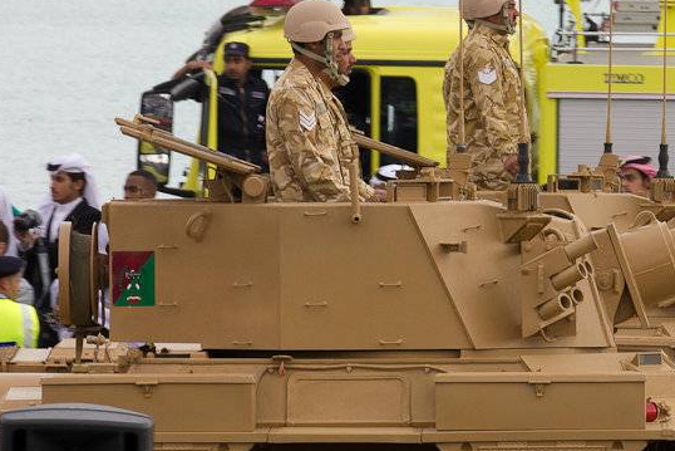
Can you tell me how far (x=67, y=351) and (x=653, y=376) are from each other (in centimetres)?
391

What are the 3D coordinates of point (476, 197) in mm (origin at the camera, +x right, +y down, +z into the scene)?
(755, -150, 26010)

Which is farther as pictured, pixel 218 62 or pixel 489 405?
pixel 218 62

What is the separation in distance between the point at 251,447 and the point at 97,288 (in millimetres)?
1329

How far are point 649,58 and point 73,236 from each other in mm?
16099

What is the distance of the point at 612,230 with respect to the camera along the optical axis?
78.5 ft

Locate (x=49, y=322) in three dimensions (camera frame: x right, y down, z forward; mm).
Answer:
(-1824, 612, 30304)

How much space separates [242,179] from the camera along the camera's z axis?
23598 mm

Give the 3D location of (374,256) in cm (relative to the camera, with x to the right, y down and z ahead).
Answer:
(18, 15, 2347)

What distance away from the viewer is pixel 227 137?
37038 mm

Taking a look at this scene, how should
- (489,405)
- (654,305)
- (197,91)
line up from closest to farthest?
(489,405)
(654,305)
(197,91)

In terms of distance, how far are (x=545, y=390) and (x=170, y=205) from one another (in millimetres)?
2123

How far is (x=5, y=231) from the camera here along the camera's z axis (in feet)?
93.4

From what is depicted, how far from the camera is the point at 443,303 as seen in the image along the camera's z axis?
23.6 m

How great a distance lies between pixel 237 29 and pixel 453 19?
2456 mm

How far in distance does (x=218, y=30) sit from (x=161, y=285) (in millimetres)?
16147

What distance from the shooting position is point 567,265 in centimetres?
2365

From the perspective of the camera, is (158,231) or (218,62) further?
(218,62)

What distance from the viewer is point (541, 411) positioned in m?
23.1

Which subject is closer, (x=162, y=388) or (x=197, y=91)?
(x=162, y=388)

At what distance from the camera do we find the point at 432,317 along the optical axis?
23.6m

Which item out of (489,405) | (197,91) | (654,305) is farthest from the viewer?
(197,91)

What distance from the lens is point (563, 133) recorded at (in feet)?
127
